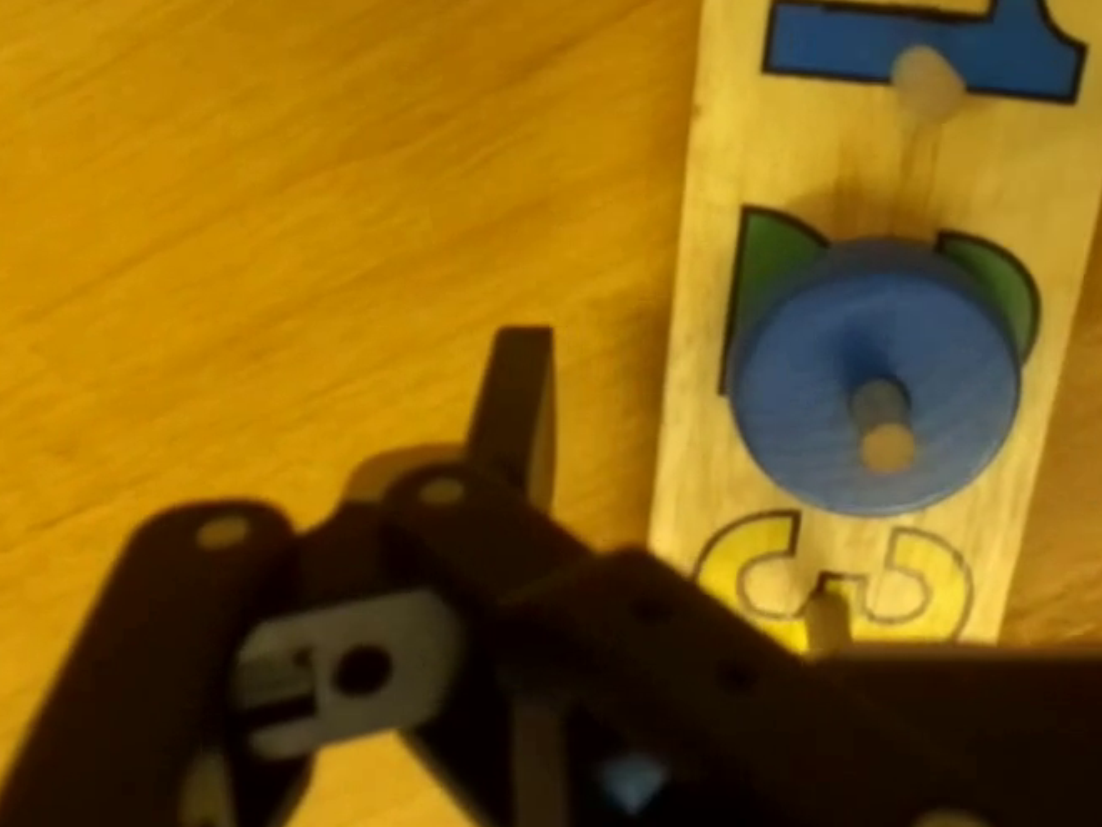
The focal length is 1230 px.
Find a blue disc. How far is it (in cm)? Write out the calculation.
Pixel: (882, 314)
Edges: (761, 465), (992, 298)
Size in the image = √((992 - 761)² + (465 - 298)²) = 285 px
Real size ≈ 3.8 cm
Distance from the camera = focal length · real size / size in the image = 1230 · 3.8 / 285 = 16.4 cm
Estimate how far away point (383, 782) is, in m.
0.216
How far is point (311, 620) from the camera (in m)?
0.108
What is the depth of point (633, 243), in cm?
17.6
